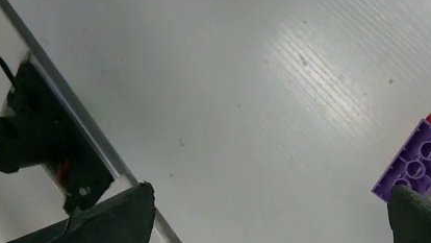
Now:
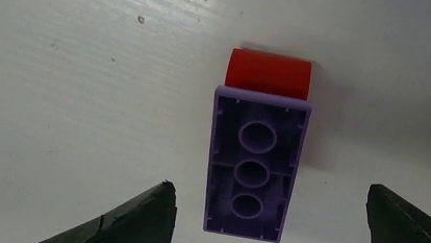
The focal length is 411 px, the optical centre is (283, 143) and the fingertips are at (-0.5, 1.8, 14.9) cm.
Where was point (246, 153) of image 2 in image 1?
[418, 157]
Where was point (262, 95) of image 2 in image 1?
out of view
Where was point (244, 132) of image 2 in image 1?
[423, 145]
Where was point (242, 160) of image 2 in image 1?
[413, 159]
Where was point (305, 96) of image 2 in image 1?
out of view
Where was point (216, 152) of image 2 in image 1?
[404, 149]
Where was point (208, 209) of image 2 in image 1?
[381, 179]
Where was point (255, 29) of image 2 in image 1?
out of view
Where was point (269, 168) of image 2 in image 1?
[425, 170]
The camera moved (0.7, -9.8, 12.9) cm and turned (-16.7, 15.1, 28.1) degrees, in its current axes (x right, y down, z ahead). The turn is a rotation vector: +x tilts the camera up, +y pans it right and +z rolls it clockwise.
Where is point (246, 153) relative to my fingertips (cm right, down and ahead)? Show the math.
Match in image 1: (418, 157)
Lens distortion: small
Corrected for the turn = (418, 157) rotated by (16.7, -15.1, -28.1) degrees = (274, 1)
Shift in y = 1 − 153 = -152 px
Pixels from centre = 1 − 143 = -142 px
Depth = (focal length × move down − pixels from centre × move ahead) ÷ shift = (411 × (-9.8) − (-142) × 12.9) ÷ (-152) = (-4027.8 − (-1831.8)) ÷ (-152) = -2196 ÷ (-152) = 14.4 cm
Right of the camera = (x − centre x) × depth ÷ focal length = (246 − 283) × 14.4 ÷ 411 = -1.3 cm
Down from the camera = (y − centre y) × depth ÷ focal length = (153 − 143) × 14.4 ÷ 411 = 0.4 cm
From the fingertips = (right, down, depth) − fingertips = (-1.3, 0.4, 14.4) − (-0.5, 1.8, 14.9) = (-0.8, -1.4, -0.5) cm
Between the fingers? maybe
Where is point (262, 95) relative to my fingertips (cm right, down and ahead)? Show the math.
Match in image 1: out of view, so can't triangulate
Estimated depth ≈ 13.2 cm
Right of the camera = (x − centre x) × depth ÷ focal length = (262 − 283) × 13.2 ÷ 411 = -0.7 cm
Down from the camera = (y − centre y) × depth ÷ focal length = (95 − 143) × 13.2 ÷ 411 = -1.5 cm
From the fingertips = (right, down, depth) − fingertips = (-0.7, -1.5, 13.2) − (-0.5, 1.8, 14.9) = (-0.2, -3.3, -1.7) cm
Between the fingers? no
